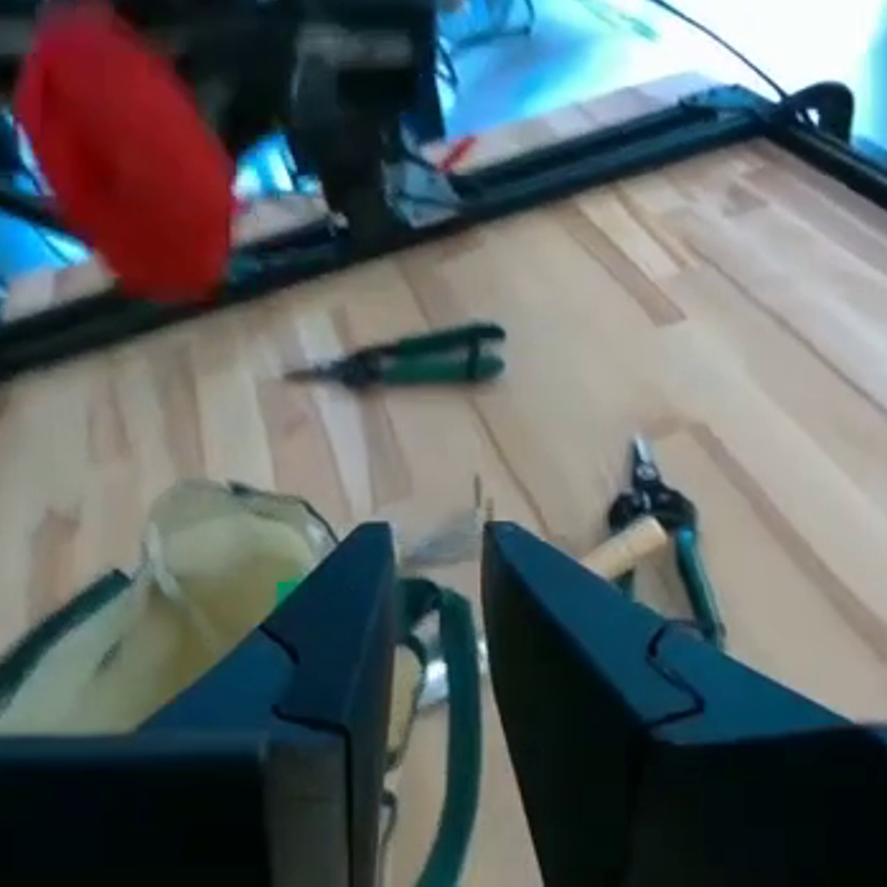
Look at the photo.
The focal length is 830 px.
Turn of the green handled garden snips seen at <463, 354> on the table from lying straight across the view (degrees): 8
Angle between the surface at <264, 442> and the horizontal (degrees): 0
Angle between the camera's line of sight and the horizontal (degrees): 44
